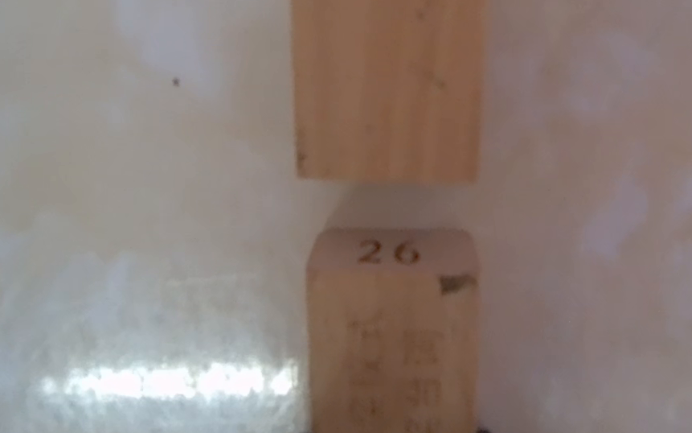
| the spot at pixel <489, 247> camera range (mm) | 85 |
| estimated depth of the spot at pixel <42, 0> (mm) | 80 |
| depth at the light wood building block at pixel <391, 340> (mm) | 77 |
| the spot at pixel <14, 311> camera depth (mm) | 99 |
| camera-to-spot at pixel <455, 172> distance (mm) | 67 |
